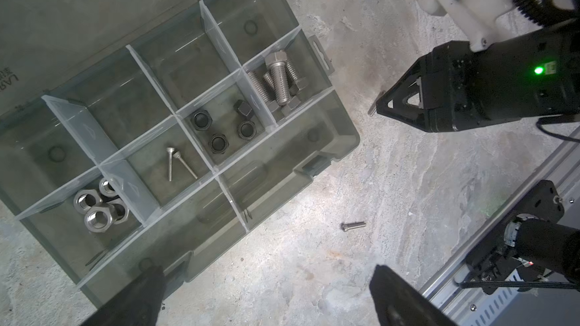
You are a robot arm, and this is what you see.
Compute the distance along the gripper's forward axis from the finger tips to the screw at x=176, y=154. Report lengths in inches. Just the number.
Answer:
6.3
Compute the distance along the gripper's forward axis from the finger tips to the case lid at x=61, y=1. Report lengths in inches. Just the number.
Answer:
7.7
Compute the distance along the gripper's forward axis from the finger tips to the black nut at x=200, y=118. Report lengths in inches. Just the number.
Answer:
7.1
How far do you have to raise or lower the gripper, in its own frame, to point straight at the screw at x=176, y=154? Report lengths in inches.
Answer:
down 1.2
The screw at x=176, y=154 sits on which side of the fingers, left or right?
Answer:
left
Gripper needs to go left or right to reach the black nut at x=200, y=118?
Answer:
left
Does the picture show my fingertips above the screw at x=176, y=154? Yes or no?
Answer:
No.
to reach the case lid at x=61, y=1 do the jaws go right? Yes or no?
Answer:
No.
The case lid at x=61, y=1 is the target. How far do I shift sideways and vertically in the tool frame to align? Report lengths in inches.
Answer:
left 7.8, then up 4.4
